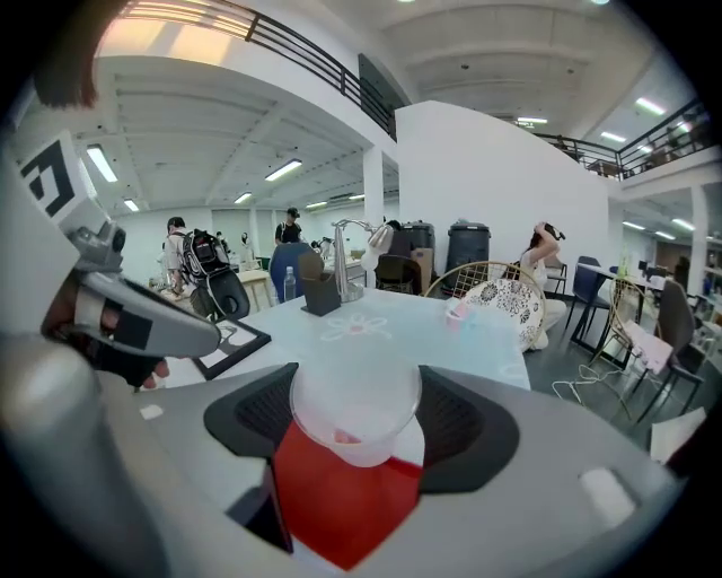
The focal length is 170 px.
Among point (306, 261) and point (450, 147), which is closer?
point (306, 261)

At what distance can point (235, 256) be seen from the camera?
4.71 m

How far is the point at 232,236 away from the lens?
4894mm

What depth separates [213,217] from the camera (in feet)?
14.32

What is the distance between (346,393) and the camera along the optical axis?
20.5 centimetres

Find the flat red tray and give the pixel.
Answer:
(339, 508)

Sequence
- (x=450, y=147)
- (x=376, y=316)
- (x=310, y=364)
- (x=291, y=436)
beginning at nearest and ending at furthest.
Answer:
1. (x=291, y=436)
2. (x=310, y=364)
3. (x=376, y=316)
4. (x=450, y=147)

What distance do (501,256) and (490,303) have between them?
7.302 ft

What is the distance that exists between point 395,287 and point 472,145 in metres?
2.74

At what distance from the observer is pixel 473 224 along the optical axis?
194.0 cm

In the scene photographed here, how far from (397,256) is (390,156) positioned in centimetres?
236.4

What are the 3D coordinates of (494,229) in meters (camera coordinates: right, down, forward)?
(2.080, -0.837, 2.138)

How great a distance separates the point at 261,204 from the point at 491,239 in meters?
6.29

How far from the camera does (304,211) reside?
5.37m

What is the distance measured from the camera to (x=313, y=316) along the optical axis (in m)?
0.44

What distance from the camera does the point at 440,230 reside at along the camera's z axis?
2631 mm

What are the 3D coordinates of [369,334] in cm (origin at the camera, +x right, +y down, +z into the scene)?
(2.2, 10.4, 34.4)

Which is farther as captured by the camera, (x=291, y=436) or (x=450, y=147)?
(x=450, y=147)
